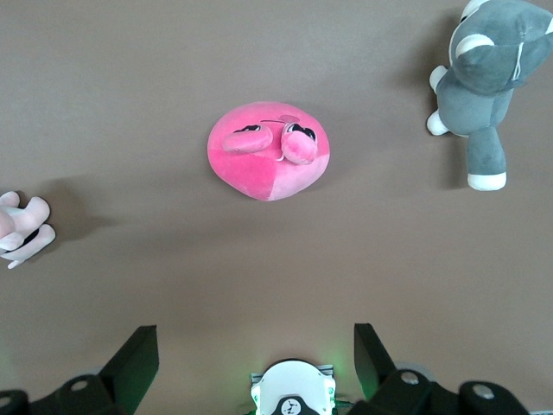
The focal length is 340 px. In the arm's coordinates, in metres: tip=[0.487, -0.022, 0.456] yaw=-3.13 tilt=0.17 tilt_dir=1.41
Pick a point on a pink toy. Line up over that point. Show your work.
Pink toy: pixel (268, 147)
Where the gripper would land: (275, 185)
Offset right in the image: about -0.007 m
Offset up in the image: about 0.057 m
Image right, in the arm's axes = (cos(yaw), sin(yaw)) = (cos(-3.13), sin(-3.13)) = (-1.000, -0.012)
Image up, in the arm's axes = (-sin(yaw), cos(yaw)) = (0.012, -1.000)
Move = offset right * image right + offset up * image up = -0.007 * (-1.000, -0.012) + 0.057 * (0.012, -1.000) = (0.008, -0.057) m
Goal = tip + move = (0.487, -0.022) + (0.008, -0.057) = (0.495, -0.079) m
Length of the move = sqrt(0.008^2 + (-0.057)^2) = 0.058 m
Lined up already (within 0.02 m)? 0.058 >= 0.02, so no
